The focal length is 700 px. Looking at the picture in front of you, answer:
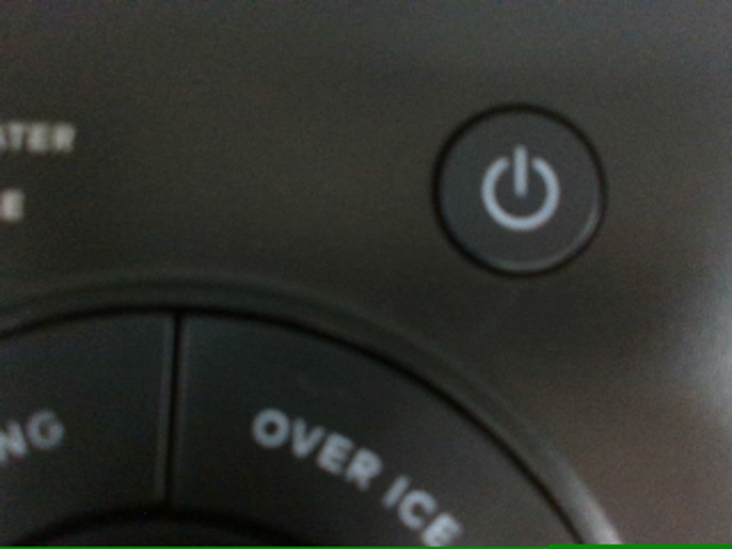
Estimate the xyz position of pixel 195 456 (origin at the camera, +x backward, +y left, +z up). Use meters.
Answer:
(-0.046, 0.012, -0.012)

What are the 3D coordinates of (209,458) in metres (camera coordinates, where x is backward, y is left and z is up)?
(-0.046, 0.011, -0.012)

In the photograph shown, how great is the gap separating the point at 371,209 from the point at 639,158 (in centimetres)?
2.0

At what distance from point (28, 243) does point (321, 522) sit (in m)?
0.027

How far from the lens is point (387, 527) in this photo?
0.047 m

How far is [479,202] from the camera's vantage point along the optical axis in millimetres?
50

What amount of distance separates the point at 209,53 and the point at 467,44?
0.019m

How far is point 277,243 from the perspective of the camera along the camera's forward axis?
0.160 feet

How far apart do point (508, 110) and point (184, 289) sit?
0.087 feet

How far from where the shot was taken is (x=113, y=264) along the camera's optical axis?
0.048m

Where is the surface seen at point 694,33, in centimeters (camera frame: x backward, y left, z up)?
(-5.2, -2.4, 1.8)

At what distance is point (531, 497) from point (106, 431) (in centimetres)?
2.9

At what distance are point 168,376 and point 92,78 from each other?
2.1cm

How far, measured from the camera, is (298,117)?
5.0 centimetres

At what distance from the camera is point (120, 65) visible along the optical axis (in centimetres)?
4.9

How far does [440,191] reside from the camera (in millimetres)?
50

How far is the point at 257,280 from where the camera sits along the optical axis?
4.8 cm

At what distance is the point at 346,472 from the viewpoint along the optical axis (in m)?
0.047
